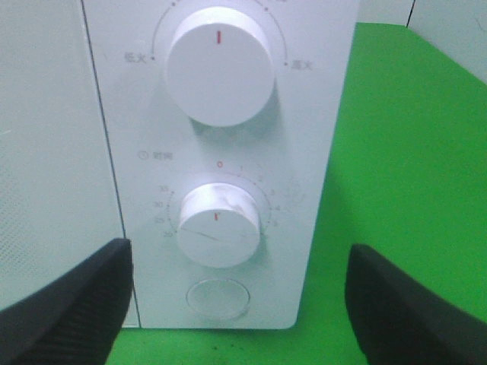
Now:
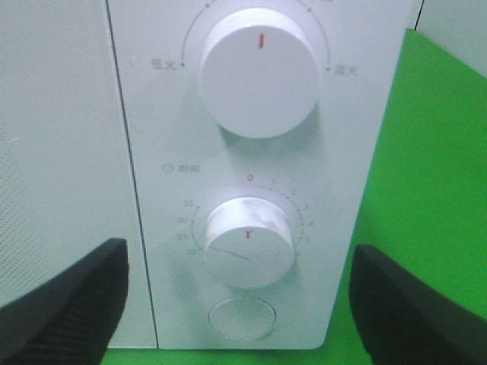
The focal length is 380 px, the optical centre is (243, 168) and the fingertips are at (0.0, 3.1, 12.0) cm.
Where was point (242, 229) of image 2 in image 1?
[210, 211]
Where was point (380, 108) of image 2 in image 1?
[335, 100]
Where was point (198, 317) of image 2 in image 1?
[177, 297]
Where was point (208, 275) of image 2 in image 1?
[184, 256]
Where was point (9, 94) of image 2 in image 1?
out of view
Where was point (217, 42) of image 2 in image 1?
[178, 38]
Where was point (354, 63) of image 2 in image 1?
[310, 58]
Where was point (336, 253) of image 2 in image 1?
[302, 236]
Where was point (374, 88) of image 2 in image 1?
[329, 81]
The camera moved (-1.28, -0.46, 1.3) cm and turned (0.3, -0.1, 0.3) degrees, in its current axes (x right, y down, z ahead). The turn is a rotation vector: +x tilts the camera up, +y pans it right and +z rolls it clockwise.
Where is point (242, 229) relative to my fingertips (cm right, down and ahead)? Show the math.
Match in image 1: (210, 211)
Lens distortion: small
Without the rotation = (210, 211) rotated by (-0.3, 0.1, -0.3) degrees = (211, 213)
Shift in x = 211 - 242 = -31 px
Pixels from centre = 211 - 243 = -32 px
Depth = (focal length * move right - pixels from centre * move ahead) / shift = (380 * (-1.28) - (-32) * 1.3) / (-31) = (-486.4 - (-41.6)) / (-31) = -444.8 / (-31) = 14.3 cm
Right of the camera = (x - centre x) * depth / focal length = (242 - 243) * 14.3 / 380 = 0.0 cm
Down from the camera = (y - centre y) * depth / focal length = (229 - 168) * 14.3 / 380 = 2.3 cm
Offset = (right, down, depth) - fingertips = (0.0, 2.3, 14.3) - (0.0, 3.1, 12.0) = (0.0, -0.8, 2.3) cm
Between the fingers? no
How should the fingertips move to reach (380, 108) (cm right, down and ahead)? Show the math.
Match in image 1: (335, 100)
Lens distortion: small
Without the rotation = (335, 100) rotated by (-0.3, 0.1, -0.3) degrees = (335, 102)
Shift in x = 335 - 380 = -45 px
Pixels from centre = 335 - 243 = 92 px
Depth = (focal length * move right - pixels from centre * move ahead) / shift = (380 * (-1.28) - 92 * 1.3) / (-45) = (-486.4 - 119.6) / (-45) = -606 / (-45) = 13.5 cm
Right of the camera = (x - centre x) * depth / focal length = (380 - 243) * 13.5 / 380 = 4.9 cm
Down from the camera = (y - centre y) * depth / focal length = (108 - 168) * 13.5 / 380 = -2.1 cm
Offset = (right, down, depth) - fingertips = (4.9, -2.1, 13.5) - (0.0, 3.1, 12.0) = (4.9, -5.2, 1.5) cm
Between the fingers? no
